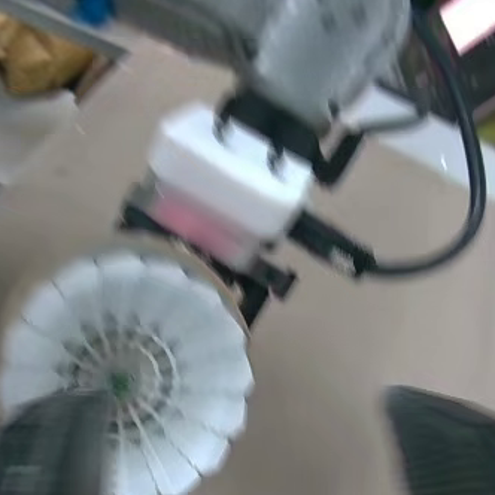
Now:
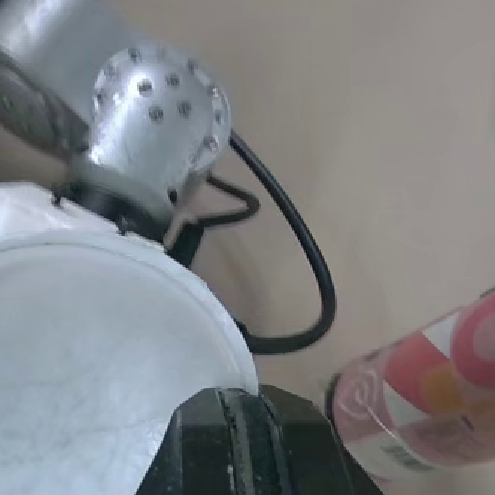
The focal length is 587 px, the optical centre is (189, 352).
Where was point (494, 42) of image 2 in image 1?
[488, 234]
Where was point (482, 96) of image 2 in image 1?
[487, 280]
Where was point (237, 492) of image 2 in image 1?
on the gripper
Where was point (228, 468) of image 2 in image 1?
on the gripper
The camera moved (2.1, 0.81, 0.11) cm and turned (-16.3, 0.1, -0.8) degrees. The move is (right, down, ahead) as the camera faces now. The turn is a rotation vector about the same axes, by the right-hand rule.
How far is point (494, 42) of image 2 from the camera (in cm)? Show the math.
Match in image 1: (488, 234)
Lens distortion: too large to triangulate
Depth by eye ≈ 44.8 cm
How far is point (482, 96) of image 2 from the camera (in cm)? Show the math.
Match in image 1: (487, 280)
Lens distortion: too large to triangulate
Depth by eye ≈ 41.9 cm
